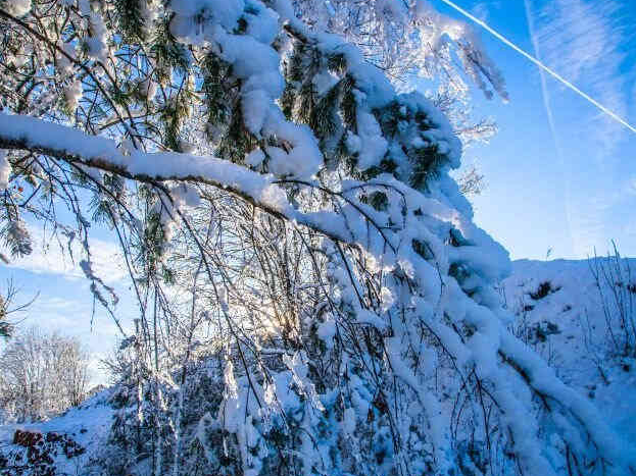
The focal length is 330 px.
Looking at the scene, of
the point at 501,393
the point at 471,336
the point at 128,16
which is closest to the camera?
the point at 501,393

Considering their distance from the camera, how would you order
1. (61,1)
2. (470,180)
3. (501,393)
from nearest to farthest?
(501,393) → (61,1) → (470,180)

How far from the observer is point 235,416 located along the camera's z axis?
2039 millimetres

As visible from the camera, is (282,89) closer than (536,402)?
No

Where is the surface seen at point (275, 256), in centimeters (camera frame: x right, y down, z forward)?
(-20, 9, 152)

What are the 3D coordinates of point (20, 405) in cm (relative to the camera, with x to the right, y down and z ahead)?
(-1802, 1016, 1969)

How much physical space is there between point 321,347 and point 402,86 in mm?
6593

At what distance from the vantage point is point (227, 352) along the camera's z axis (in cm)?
108

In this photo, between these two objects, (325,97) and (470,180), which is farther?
(470,180)

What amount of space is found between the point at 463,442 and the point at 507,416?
2.88 metres

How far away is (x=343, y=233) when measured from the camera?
1011 millimetres

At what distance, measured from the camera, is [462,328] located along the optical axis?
112cm

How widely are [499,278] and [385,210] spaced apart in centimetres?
50

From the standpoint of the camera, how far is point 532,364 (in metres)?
0.96

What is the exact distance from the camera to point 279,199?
90 cm

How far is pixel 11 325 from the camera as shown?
128 inches

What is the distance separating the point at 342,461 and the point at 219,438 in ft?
3.26

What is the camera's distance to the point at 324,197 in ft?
5.29

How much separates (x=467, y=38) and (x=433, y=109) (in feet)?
1.67

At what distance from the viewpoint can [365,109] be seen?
1504mm

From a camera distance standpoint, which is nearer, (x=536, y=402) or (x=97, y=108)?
(x=536, y=402)

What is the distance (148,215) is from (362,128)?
45.8 inches

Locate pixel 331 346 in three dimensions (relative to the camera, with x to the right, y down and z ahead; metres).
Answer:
(0.06, 0.52, 1.58)
